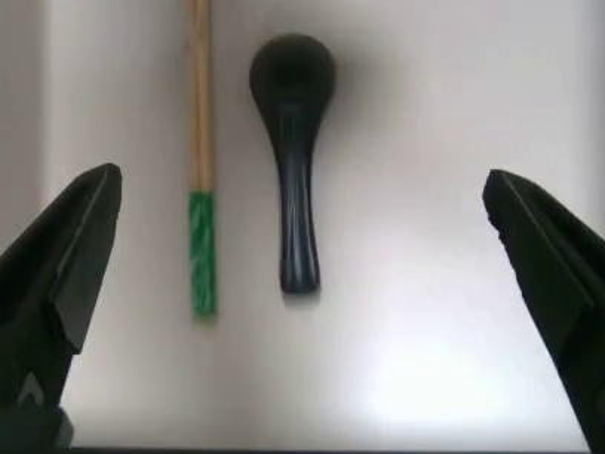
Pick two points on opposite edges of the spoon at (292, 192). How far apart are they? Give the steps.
True size ≈ 14.3 cm
Opposite edges: (292, 34), (292, 295)
Size in the image = 295 - 34 = 261 px
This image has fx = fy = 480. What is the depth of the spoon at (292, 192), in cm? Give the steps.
Distance from the camera = focal length × true size / size in the image = 480 × 14.3 / 261 = 26.3 cm
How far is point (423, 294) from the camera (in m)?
0.275
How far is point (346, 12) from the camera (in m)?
0.272
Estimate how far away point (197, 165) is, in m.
0.275
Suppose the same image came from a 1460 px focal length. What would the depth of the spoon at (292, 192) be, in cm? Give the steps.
Distance from the camera = focal length × true size / size in the image = 1460 × 14.3 / 261 = 80.0 cm
